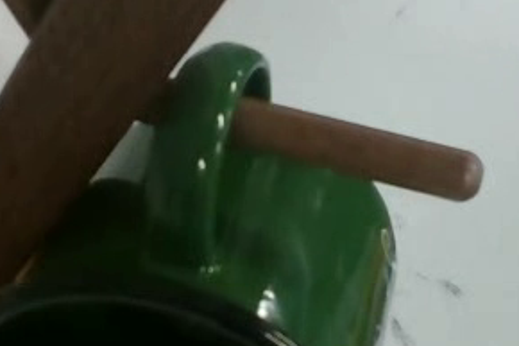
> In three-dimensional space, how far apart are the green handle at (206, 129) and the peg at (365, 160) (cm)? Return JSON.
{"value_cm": 3.0}
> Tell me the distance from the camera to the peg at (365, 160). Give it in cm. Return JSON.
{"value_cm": 19.8}
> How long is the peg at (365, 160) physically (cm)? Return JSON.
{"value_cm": 4.7}
